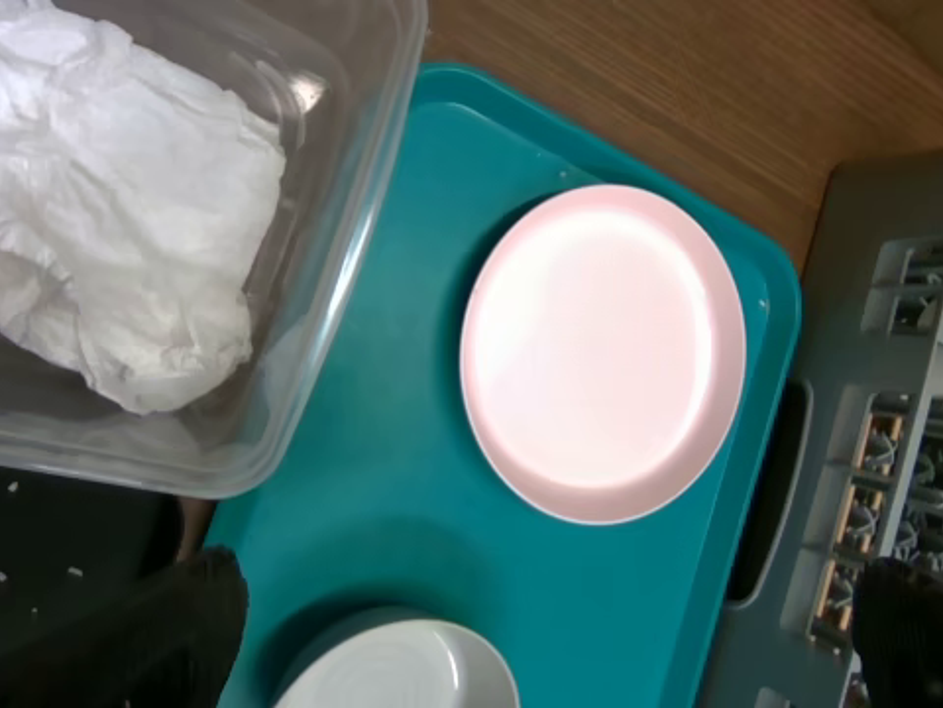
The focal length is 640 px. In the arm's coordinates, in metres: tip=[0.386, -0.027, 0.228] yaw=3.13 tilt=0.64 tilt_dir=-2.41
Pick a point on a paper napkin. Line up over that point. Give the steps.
Paper napkin: pixel (101, 219)
Going straight down, the gripper lands at: (313, 406)
Error right in the picture ≈ -0.079 m
Error up in the picture ≈ 0.076 m
Picture right, in the arm's axes = (cos(yaw), sin(yaw)) = (cos(3.13), sin(3.13)) = (-1.000, 0.012)
Picture up, in the arm's axes = (-sin(yaw), cos(yaw)) = (-0.012, -1.000)
Move = error right × picture right + error up × picture up = -0.079 × (-1.000, 0.012) + 0.076 × (-0.012, -1.000) = (0.078, -0.077) m
New position = tip + move = (0.386, -0.027) + (0.078, -0.077) = (0.464, -0.104) m
Length of the move = √(0.078² + (-0.077)²) = 0.110 m
Lined up before moving (within 0.02 m)? 0.110 ≥ 0.02, so no
